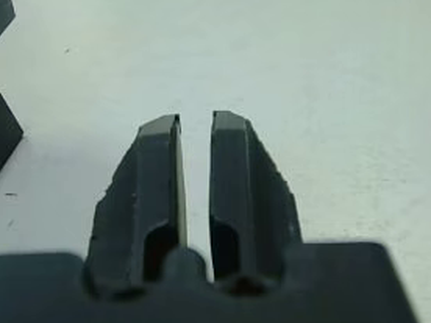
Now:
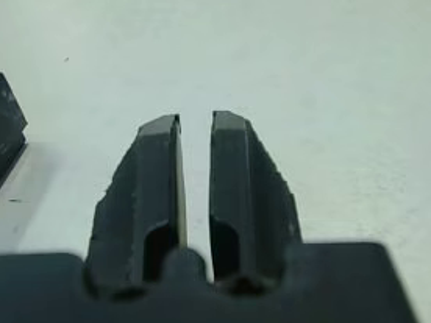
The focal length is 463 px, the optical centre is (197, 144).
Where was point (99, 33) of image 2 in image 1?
[100, 24]
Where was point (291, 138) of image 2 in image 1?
[291, 128]
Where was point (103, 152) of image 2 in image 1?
[100, 144]
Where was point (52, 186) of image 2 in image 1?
[48, 179]
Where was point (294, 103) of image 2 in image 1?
[295, 92]
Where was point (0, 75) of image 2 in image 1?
moved
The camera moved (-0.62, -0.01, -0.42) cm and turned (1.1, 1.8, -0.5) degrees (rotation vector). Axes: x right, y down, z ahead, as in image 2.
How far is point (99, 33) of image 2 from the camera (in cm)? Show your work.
In image 1: (100, 24)
Lens distortion: small
Corrected for the turn = (100, 24) rotated by (-1.1, -1.8, 0.5) degrees = (86, 32)
Disparity in x = 86 - 99 = -13 px
Pixels from centre = 86 - 197 = -111 px
Depth = (focal length × move right - pixels from centre × move ahead) / disparity = (463 × (-0.62) - (-111) × (-0.42)) / (-13) = (-287.06 - 46.62) / (-13) = -333.68 / (-13) = 25.7 cm
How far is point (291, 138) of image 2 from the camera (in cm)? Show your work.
In image 1: (291, 128)
Lens distortion: small
Corrected for the turn = (291, 128) rotated by (-1.1, -1.8, 0.5) degrees = (276, 138)
Disparity in x = 276 - 291 = -15 px
Pixels from centre = 276 - 197 = 79 px
Depth = (focal length × move right - pixels from centre × move ahead) / disparity = (463 × (-0.62) - 79 × (-0.42)) / (-15) = (-287.06 - (-33.18)) / (-15) = -253.88 / (-15) = 16.9 cm
